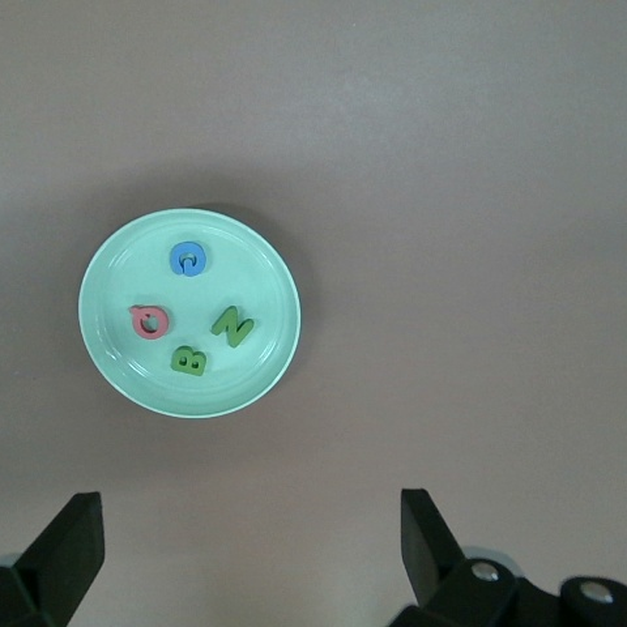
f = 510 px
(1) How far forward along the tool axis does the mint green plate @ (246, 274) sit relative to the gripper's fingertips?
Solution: ~12.2 inches.
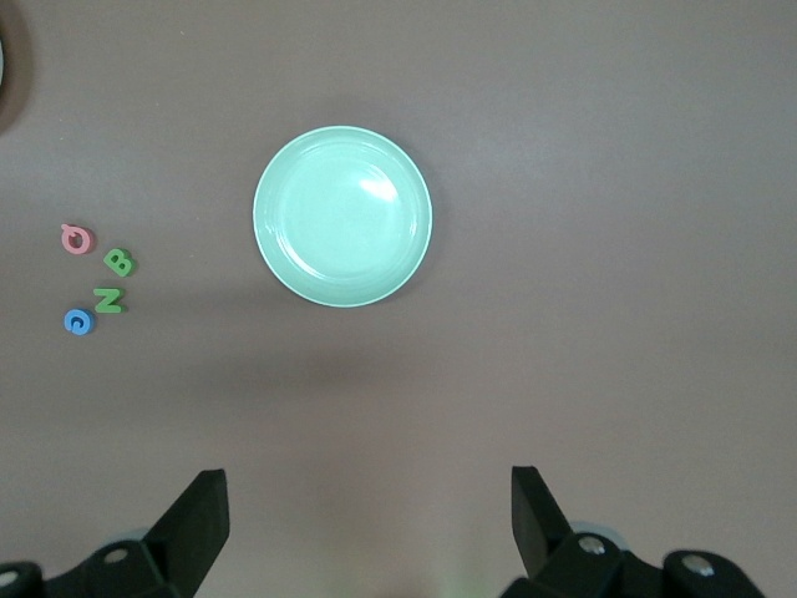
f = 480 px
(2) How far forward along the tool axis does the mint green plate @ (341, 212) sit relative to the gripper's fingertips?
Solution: ~16.0 inches.
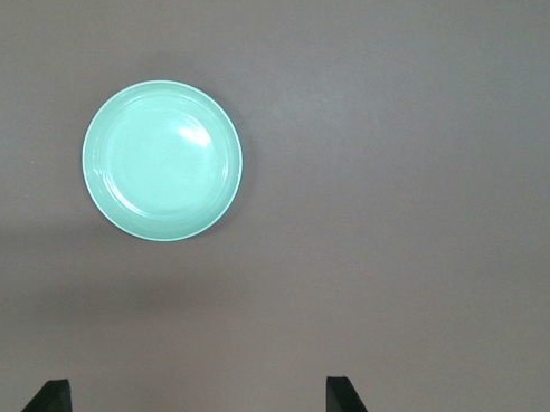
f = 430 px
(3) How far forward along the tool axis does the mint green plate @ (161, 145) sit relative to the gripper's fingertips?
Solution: ~16.1 inches.
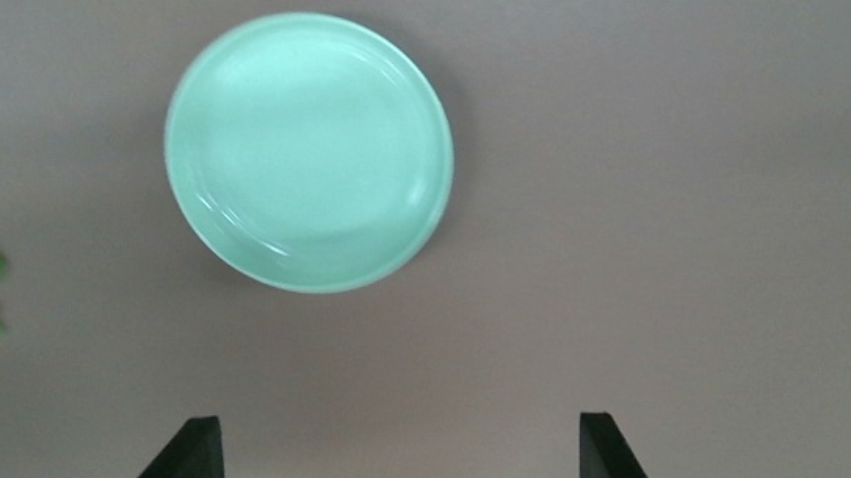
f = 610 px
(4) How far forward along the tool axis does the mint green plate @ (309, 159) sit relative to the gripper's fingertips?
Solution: ~11.5 inches.
